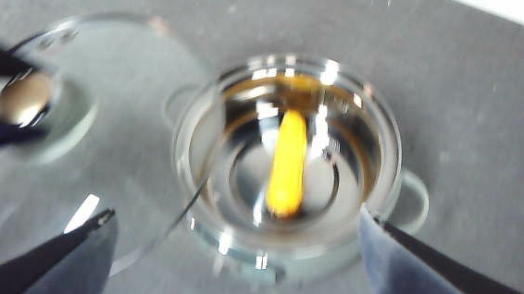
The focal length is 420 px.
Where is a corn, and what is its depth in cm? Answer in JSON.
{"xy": [286, 164], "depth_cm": 47.3}
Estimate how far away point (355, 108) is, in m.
0.453
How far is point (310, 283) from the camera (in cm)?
49.5
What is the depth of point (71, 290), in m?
0.100
